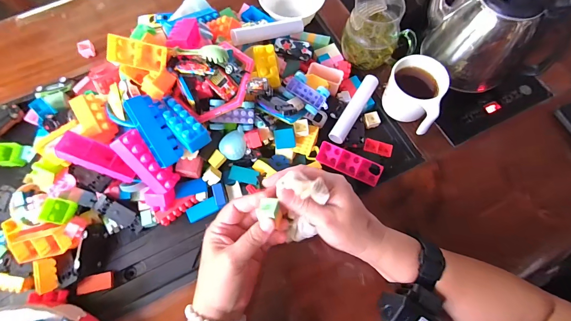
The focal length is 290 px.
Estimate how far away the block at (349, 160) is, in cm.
41.3
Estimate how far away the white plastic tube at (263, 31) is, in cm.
45.4
